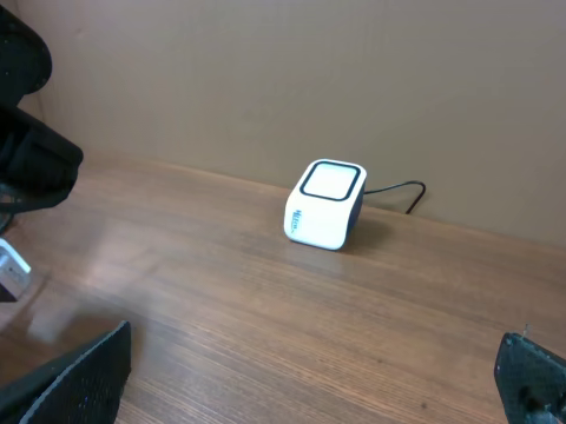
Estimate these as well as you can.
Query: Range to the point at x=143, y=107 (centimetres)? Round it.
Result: 81
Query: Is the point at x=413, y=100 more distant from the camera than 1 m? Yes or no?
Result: no
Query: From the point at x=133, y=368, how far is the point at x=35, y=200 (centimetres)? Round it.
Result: 17
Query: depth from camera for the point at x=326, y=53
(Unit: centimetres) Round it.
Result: 59
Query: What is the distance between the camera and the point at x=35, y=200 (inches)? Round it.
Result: 14
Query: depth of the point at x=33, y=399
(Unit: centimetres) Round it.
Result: 7
